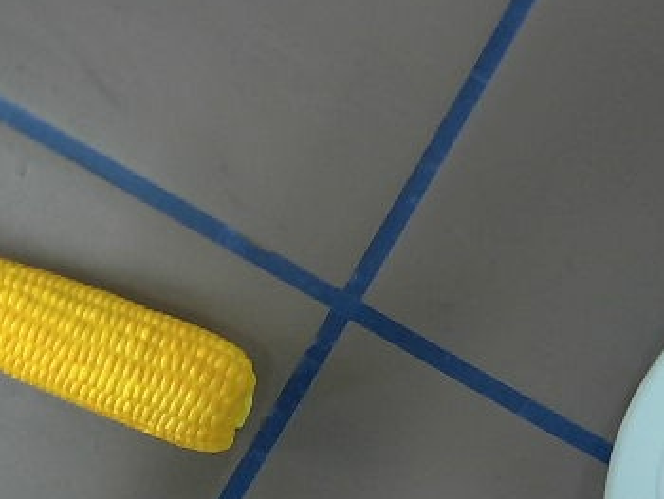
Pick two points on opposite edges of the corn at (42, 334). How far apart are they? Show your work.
Physical size ≈ 4.5 cm
Opposite edges: (24, 380), (65, 278)
Size in the image = √((65 - 24)² + (380 - 278)²) = 110 px
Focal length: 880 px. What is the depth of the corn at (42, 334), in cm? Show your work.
Distance from the camera = focal length × physical size / size in the image = 880 × 4.5 / 110 = 36.0 cm
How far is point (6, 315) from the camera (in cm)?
35.3
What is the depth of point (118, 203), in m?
0.396
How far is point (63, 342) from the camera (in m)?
0.353
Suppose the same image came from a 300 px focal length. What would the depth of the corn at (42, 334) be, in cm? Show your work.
Distance from the camera = focal length × physical size / size in the image = 300 × 4.5 / 110 = 12.3 cm
